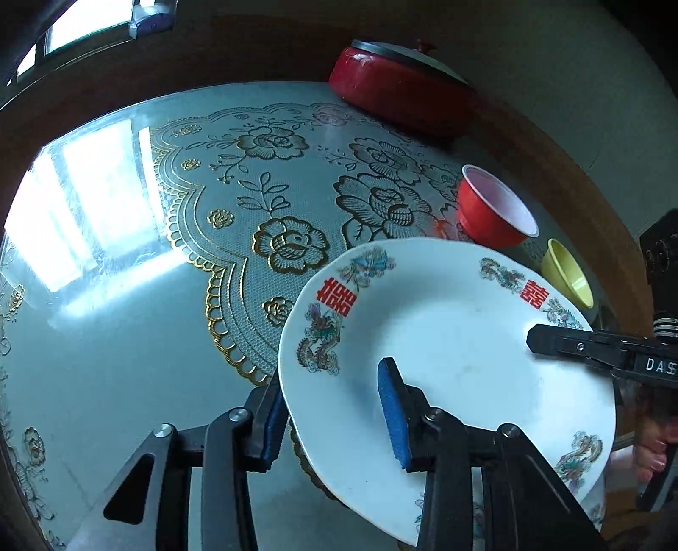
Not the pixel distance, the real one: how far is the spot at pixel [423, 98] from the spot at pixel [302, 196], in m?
0.341
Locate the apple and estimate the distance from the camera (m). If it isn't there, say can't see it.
can't see it
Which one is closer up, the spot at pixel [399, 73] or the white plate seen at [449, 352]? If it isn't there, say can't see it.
white plate seen at [449, 352]
